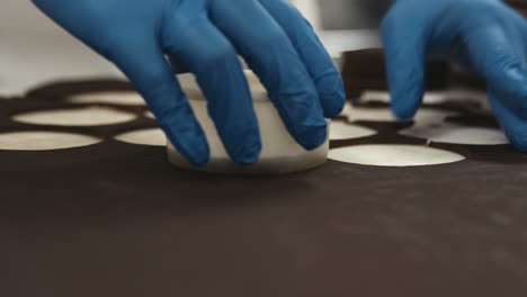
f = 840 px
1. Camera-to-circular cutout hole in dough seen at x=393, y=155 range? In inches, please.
Around 16.7 inches.
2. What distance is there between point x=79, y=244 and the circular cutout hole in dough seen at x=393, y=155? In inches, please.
Around 7.3 inches.
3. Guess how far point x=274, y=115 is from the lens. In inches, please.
Around 14.6 inches.
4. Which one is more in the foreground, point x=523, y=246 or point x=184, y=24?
Point x=523, y=246.
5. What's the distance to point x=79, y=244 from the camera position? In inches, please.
Around 11.6 inches.
